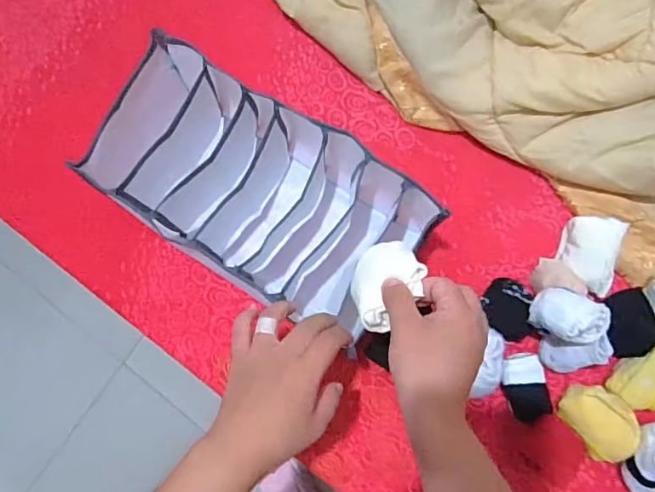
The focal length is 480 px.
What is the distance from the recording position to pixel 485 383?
498 mm

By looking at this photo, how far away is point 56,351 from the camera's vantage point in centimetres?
130.2

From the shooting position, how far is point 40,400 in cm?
130.3

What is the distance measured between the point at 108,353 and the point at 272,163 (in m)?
1.056

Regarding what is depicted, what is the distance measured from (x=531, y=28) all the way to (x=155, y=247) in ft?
1.646

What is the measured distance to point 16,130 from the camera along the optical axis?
24.13 inches

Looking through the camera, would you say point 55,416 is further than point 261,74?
Yes

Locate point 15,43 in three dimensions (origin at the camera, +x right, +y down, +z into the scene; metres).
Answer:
(-0.425, -0.274, 0.628)

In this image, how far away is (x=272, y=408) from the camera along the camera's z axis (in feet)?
1.188

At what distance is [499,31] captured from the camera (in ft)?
1.840

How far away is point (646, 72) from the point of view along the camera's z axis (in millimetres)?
526

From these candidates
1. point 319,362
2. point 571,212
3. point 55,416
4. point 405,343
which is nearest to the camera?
point 405,343

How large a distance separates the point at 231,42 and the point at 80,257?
0.340 m

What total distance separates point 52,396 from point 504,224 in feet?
4.262

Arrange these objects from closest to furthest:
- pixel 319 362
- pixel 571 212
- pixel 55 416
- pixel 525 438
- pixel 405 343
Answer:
pixel 405 343, pixel 319 362, pixel 525 438, pixel 571 212, pixel 55 416

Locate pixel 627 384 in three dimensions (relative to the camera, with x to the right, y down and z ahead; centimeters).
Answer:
(31.3, 14.6, 53.2)

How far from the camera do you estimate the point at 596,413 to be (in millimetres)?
522

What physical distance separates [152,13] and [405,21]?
0.344 m

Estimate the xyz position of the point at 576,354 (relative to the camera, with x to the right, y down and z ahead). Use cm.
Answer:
(25.7, 11.3, 52.4)

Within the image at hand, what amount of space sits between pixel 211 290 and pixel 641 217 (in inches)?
19.64

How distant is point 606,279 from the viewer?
0.542 m

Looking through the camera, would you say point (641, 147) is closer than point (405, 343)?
No

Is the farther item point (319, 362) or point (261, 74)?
point (261, 74)
